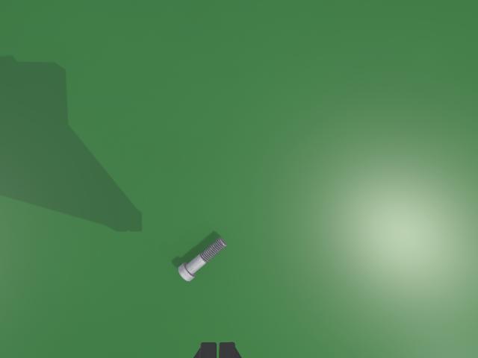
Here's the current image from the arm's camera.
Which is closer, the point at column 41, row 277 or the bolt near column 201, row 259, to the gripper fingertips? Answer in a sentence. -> The bolt near column 201, row 259 is the closer one.
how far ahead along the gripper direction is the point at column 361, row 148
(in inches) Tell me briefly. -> Looks like 2.7 inches.
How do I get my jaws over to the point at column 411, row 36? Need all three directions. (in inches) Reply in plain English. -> 3.6 inches to the right, 4.7 inches up and 2.7 inches forward, gripper frame.
